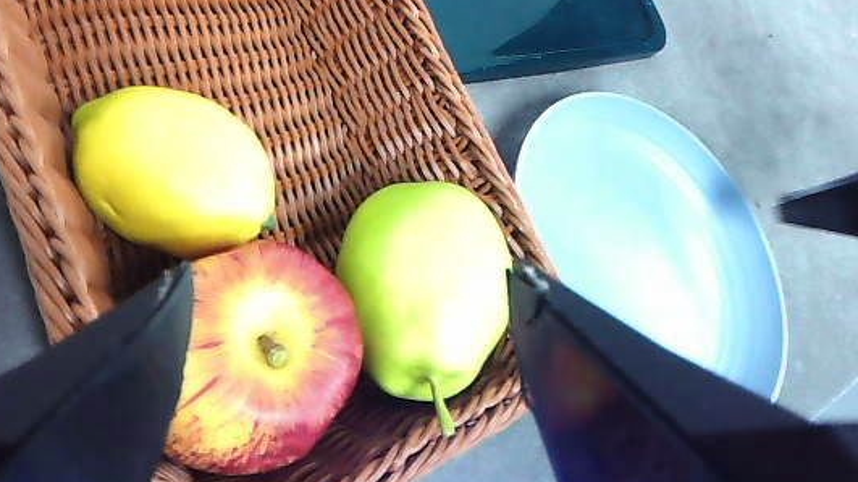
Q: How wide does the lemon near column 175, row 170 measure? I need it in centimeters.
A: 7.0 cm
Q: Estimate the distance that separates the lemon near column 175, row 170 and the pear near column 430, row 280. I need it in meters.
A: 0.096 m
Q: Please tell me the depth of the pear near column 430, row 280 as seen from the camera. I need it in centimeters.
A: 25.7 cm
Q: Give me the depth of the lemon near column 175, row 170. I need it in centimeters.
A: 25.2 cm
